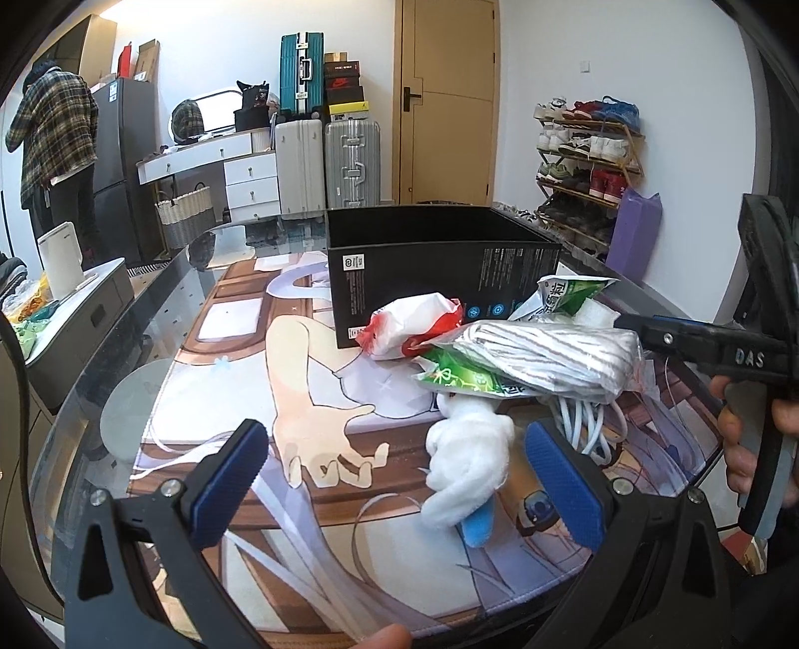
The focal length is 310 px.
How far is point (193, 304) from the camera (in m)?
0.27
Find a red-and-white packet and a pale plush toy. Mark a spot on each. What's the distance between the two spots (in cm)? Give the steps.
Red-and-white packet: pixel (398, 330), depth ≈ 16.4 cm
Pale plush toy: pixel (467, 445), depth ≈ 10.4 cm
Difference in the image plane ≈ 4.9 cm
Depth difference = 16.4 - 10.4 = 6.0 cm
Total distance = √(difference in the image plane² + depth difference²) = √(4.9² + 6.0²) = 7.7 cm
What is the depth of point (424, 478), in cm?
13.5
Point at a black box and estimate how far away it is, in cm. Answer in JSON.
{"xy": [484, 257], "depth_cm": 20.0}
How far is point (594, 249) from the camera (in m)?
1.43
